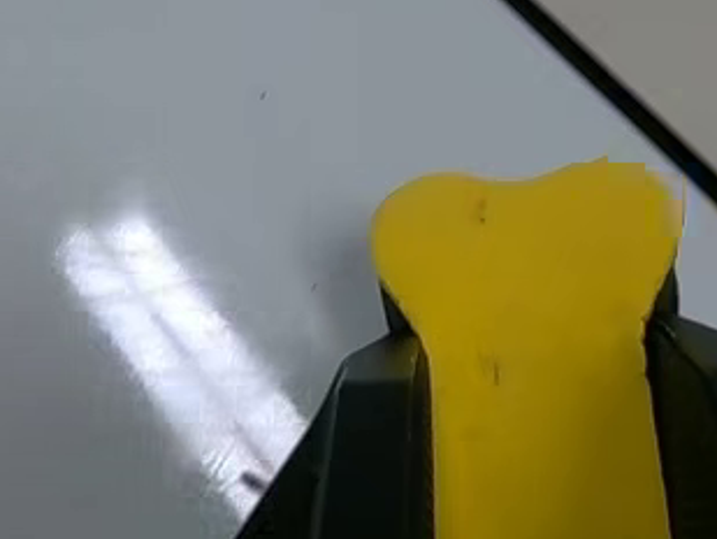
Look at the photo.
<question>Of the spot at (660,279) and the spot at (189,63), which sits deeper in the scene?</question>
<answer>Farther: the spot at (189,63)</answer>
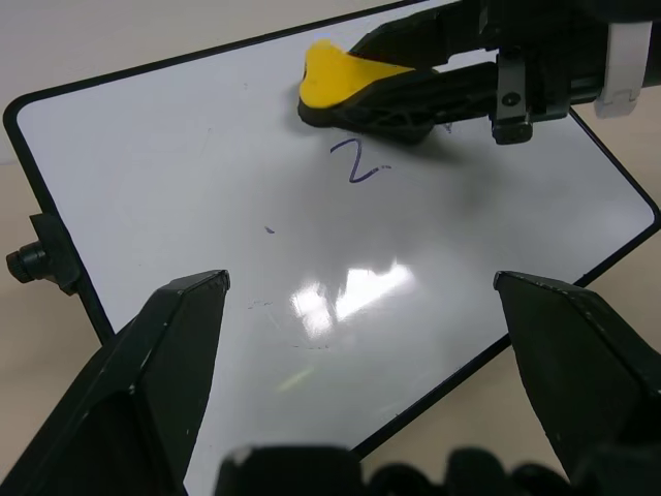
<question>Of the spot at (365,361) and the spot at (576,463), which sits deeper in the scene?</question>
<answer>Farther: the spot at (365,361)</answer>
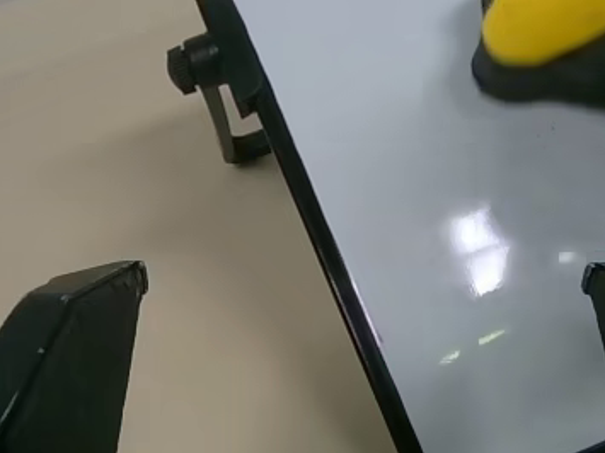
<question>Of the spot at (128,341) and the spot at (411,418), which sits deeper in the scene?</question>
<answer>Farther: the spot at (411,418)</answer>
